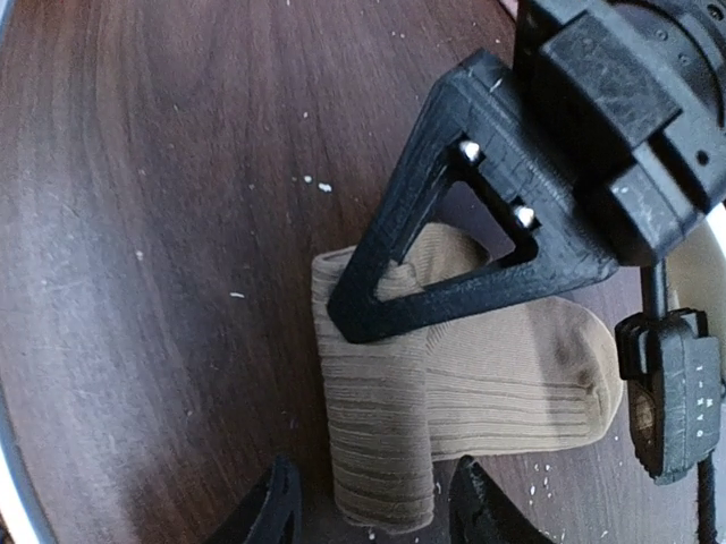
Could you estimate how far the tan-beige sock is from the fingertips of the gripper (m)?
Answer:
0.09
